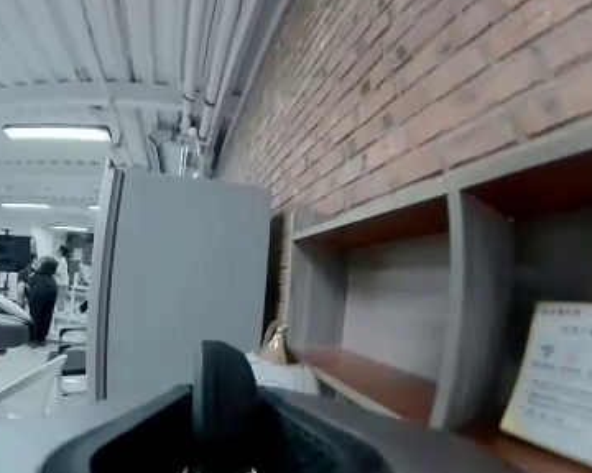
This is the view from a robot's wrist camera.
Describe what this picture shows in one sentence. A wide-angle indoor view shows a gripper in front of a grey shelving unit with reddish-brown surfaces, beside a tall grey cabinet-like object and a brick wall, with people and ceiling lights in the background.
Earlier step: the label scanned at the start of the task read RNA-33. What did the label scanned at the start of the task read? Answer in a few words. RNA-33
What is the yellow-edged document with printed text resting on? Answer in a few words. A shelf of the wooden unit
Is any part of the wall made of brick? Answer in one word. Yes
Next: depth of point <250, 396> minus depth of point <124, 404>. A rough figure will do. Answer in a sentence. Point <250, 396> is more remote from the camera than point <124, 404> by 29 millimeters.
